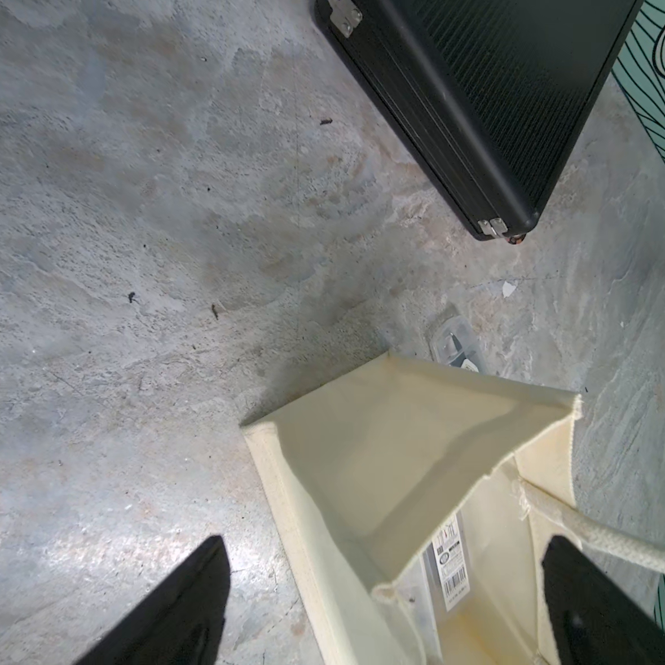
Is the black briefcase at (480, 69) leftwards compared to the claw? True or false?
false
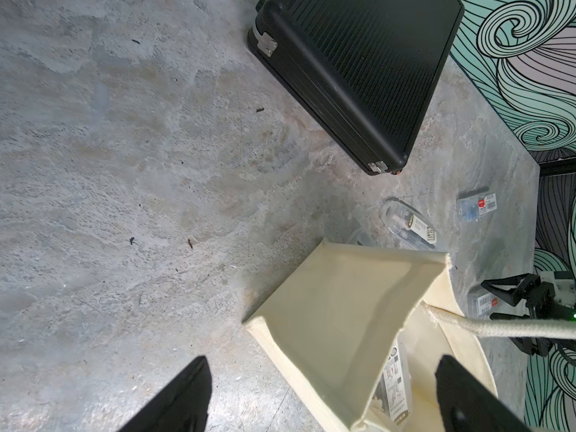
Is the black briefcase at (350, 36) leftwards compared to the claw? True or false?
false
